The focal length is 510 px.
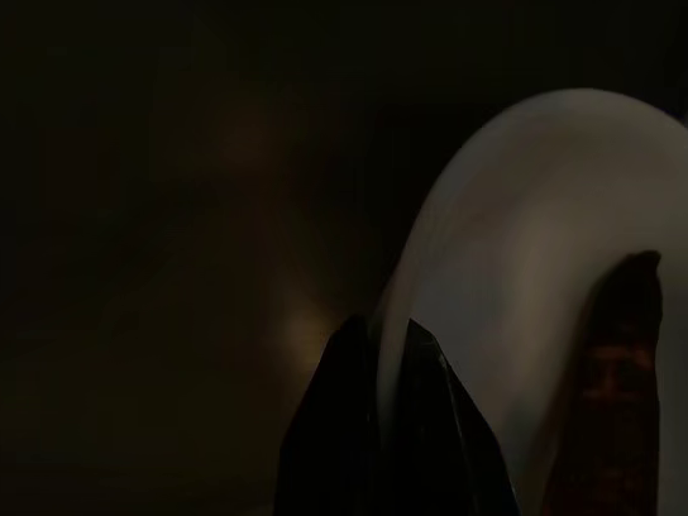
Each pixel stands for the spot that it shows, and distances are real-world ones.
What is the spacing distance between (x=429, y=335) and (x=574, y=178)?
70 mm

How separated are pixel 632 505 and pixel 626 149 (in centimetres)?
8.6

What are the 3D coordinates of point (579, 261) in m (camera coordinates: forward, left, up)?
(0.140, -0.065, -0.001)

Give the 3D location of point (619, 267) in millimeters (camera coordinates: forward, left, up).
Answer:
(143, -78, -3)

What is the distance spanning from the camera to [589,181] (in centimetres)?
12.9

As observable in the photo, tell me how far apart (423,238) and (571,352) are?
0.077 metres

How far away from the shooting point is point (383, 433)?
7.4cm

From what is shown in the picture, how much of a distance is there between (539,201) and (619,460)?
6.6 centimetres

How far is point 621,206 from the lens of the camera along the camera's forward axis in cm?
13.6

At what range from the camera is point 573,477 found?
121 mm

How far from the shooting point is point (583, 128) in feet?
0.382

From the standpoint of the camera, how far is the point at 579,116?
0.113 metres

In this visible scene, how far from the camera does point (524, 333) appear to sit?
0.443ft

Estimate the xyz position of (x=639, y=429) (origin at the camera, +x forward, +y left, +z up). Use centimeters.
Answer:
(12.5, -7.4, -4.3)

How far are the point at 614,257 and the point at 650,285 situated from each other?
1.3 centimetres

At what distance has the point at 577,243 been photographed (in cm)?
13.8

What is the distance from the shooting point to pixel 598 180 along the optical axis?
0.426ft

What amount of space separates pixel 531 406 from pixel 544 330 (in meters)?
0.021
